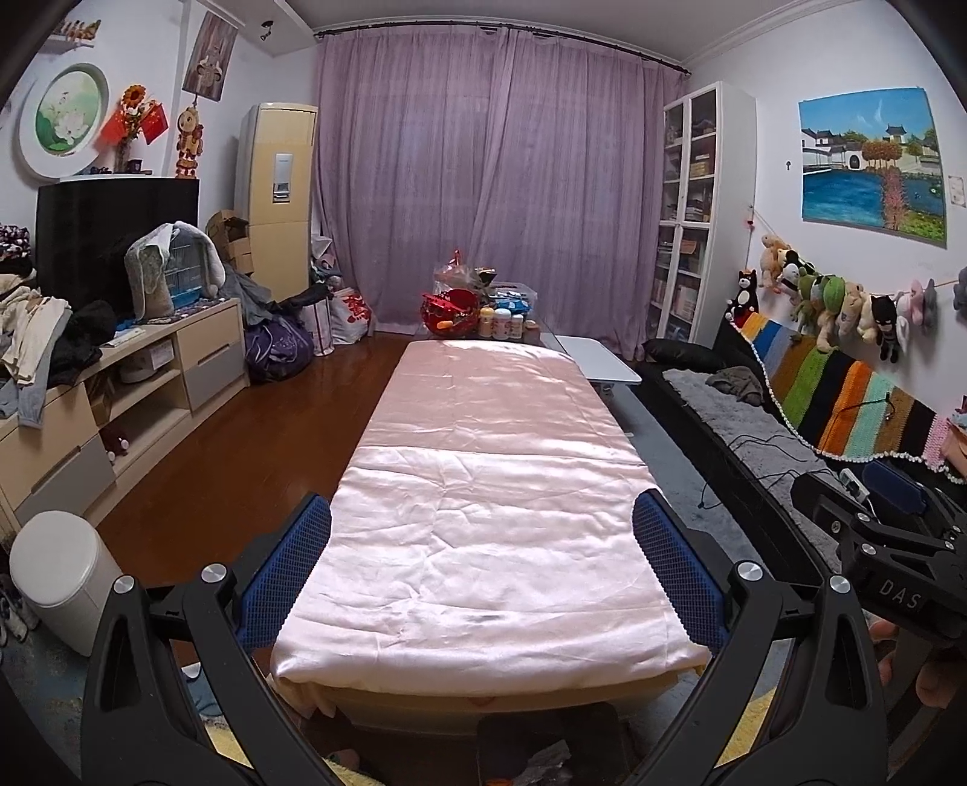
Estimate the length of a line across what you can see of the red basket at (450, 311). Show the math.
True size ≈ 20.7 cm
Opposite edges: (420, 314), (478, 314)
Apparent size = 478 − 420 = 58 px
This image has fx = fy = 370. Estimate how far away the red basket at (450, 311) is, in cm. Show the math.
Depth = focal length × true size ÷ apparent size = 370 × 20.7 ÷ 58 = 132.1 cm
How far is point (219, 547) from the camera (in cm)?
79.0
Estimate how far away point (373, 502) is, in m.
0.513
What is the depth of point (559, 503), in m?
0.545
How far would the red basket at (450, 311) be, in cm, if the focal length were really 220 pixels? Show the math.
Depth = focal length × true size ÷ apparent size = 220 × 20.7 ÷ 58 = 78.5 cm
